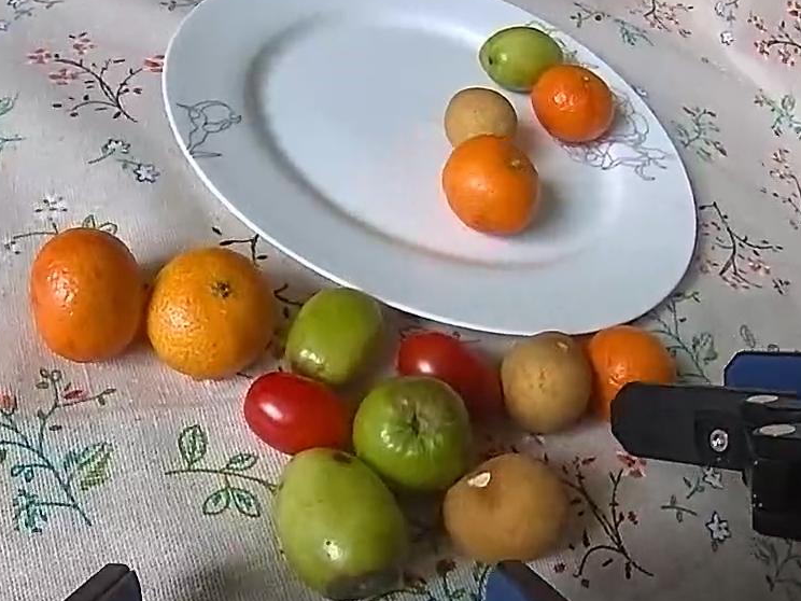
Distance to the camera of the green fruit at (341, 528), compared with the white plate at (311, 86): closer.
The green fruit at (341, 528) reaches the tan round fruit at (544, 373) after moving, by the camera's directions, 2.2 in to the right, 1.3 in up and 1.5 in forward.
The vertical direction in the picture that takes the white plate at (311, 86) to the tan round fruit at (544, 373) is down.
